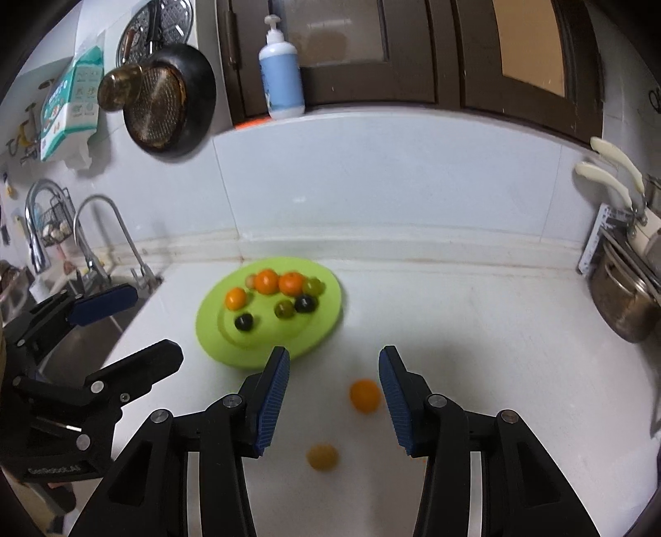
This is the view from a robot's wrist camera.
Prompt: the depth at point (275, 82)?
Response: 0.279 m

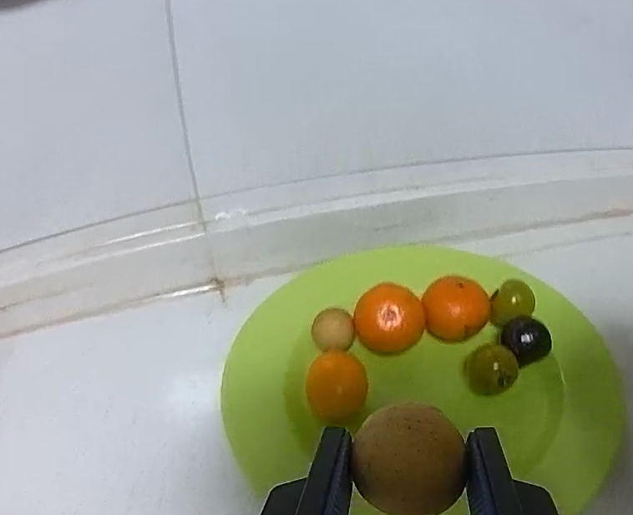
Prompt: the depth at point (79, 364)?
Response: 0.313 m

